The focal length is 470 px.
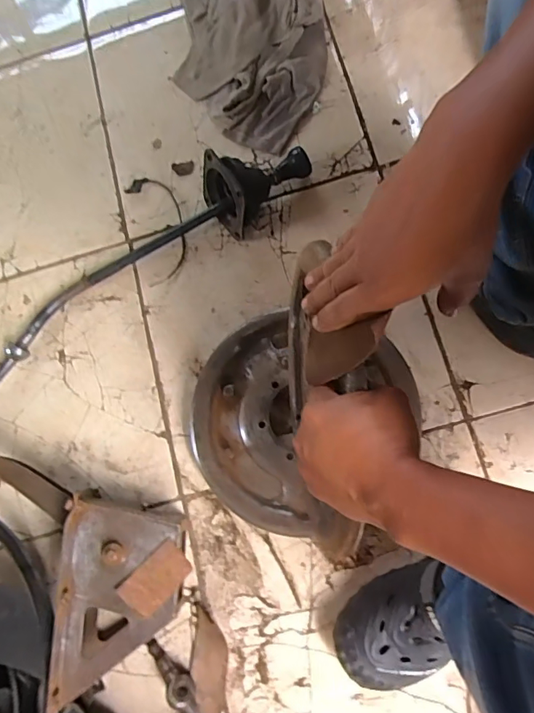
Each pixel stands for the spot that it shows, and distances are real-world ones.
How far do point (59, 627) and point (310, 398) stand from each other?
1.448 ft

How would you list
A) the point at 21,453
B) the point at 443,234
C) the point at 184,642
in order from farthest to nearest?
the point at 21,453 > the point at 184,642 > the point at 443,234

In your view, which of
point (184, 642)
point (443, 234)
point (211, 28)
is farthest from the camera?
point (211, 28)

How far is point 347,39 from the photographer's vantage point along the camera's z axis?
737 millimetres

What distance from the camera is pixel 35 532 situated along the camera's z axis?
660mm

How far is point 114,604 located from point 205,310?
401 millimetres

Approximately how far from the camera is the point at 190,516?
0.639 metres

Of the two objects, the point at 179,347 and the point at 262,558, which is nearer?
the point at 262,558

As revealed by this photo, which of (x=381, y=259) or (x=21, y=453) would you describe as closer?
(x=381, y=259)

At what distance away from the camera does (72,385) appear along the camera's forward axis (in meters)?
0.700

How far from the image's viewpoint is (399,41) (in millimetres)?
736

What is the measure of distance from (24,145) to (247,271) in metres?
0.433

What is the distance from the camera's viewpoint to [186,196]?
74.3 centimetres

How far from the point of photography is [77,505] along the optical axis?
0.572 metres

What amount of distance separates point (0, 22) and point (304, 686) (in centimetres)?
112.2

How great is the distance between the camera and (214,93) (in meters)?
0.752

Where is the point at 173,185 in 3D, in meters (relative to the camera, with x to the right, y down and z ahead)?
(-0.145, -0.265, 0.747)

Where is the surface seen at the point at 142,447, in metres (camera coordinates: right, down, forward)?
(-0.174, 0.129, 0.667)

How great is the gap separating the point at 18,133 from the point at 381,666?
0.939 m

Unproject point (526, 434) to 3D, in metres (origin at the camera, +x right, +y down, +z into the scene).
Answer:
(0.342, 0.103, 0.598)

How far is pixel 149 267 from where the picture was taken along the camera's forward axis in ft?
2.364

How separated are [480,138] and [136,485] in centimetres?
58.6

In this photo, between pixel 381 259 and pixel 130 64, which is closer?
pixel 381 259
